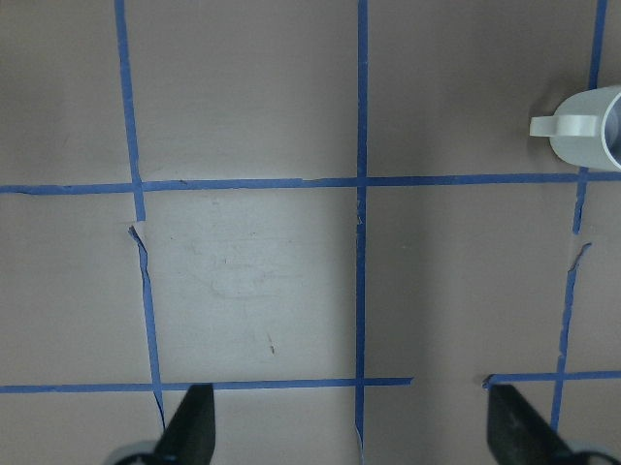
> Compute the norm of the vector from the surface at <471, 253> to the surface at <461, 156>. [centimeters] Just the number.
11.0
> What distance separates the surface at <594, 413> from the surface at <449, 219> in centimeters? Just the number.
31.5
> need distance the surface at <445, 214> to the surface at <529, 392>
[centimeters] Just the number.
25.0
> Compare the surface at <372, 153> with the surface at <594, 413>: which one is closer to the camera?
surface at <372, 153>
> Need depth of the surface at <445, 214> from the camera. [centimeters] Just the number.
49.7
